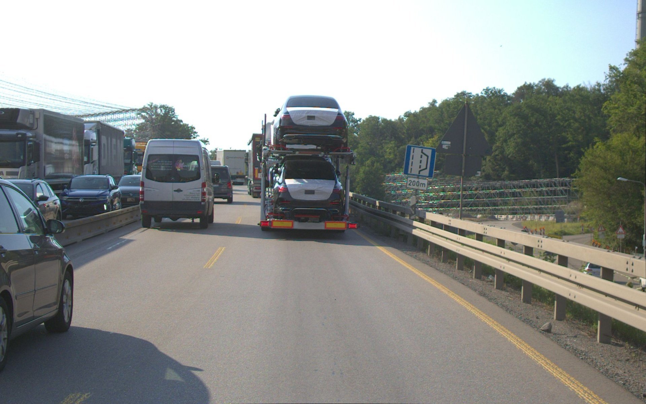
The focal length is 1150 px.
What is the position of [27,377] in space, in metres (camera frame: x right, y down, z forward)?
(-2.30, 1.40, 9.02)

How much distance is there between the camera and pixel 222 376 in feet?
29.8

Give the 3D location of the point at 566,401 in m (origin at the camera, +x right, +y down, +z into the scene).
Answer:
(1.77, 1.45, 8.28)

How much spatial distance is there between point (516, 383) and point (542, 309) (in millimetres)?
5936

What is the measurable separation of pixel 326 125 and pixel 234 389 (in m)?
20.8

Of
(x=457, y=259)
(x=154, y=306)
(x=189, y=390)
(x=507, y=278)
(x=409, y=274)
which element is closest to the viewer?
(x=189, y=390)

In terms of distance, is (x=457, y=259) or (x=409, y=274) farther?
(x=457, y=259)

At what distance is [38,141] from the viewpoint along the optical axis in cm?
3911

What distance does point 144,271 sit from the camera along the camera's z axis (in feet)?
62.9

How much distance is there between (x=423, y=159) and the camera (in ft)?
103

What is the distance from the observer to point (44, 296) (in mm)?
10067

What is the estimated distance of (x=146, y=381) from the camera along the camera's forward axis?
892 centimetres

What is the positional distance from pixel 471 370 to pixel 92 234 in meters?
18.7

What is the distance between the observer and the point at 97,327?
39.4 feet

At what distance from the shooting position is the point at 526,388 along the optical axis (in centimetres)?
883

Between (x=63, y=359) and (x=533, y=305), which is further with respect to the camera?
(x=533, y=305)

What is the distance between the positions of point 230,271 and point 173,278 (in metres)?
1.86

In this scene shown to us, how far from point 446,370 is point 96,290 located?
7515 millimetres

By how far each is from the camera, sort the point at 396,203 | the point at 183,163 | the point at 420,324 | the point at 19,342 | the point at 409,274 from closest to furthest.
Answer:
the point at 19,342
the point at 420,324
the point at 409,274
the point at 183,163
the point at 396,203

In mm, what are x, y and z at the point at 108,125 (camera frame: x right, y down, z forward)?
(-10290, -3475, 55738)

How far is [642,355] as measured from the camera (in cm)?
1087

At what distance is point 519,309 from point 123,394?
7.25m

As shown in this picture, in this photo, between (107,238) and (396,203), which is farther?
(396,203)
